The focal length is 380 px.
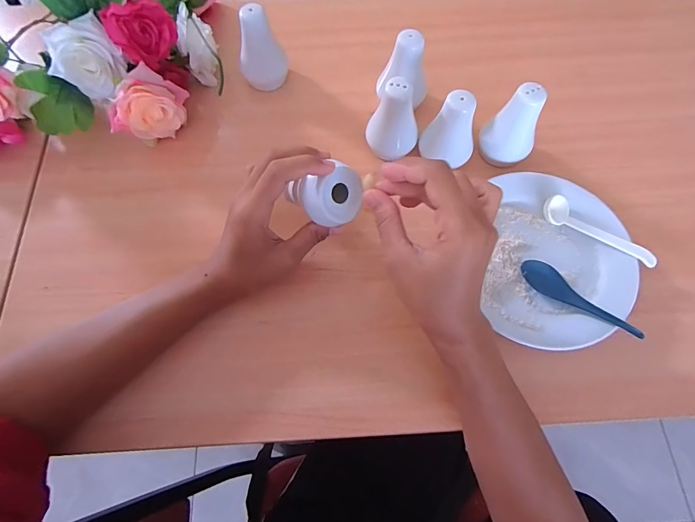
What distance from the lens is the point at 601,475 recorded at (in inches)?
36.32

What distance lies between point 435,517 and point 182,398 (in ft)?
1.113

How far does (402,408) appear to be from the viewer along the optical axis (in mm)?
307

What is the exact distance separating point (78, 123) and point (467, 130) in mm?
361

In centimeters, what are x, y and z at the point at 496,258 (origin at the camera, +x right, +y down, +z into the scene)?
(12.9, -0.2, 32.8)

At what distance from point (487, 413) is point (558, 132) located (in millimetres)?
303

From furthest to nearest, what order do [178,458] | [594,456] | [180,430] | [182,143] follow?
[178,458], [594,456], [182,143], [180,430]

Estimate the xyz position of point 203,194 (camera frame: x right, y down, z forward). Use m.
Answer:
(-0.147, -0.067, 0.385)

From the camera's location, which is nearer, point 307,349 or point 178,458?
point 307,349

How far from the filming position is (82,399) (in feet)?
0.971

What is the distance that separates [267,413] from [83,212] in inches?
10.40

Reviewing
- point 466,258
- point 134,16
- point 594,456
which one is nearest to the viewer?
point 466,258

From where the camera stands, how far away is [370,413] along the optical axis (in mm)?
306

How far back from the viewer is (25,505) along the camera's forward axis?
0.244 meters

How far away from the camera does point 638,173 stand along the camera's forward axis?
0.381 metres

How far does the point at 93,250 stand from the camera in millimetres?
358

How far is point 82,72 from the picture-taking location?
1.132 ft

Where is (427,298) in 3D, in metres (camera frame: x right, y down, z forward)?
(0.051, 0.024, 0.243)

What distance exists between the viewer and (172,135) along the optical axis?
1.258 feet

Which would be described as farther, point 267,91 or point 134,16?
point 267,91

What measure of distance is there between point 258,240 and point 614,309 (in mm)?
295

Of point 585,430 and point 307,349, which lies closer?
point 307,349

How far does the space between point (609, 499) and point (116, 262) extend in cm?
116.7
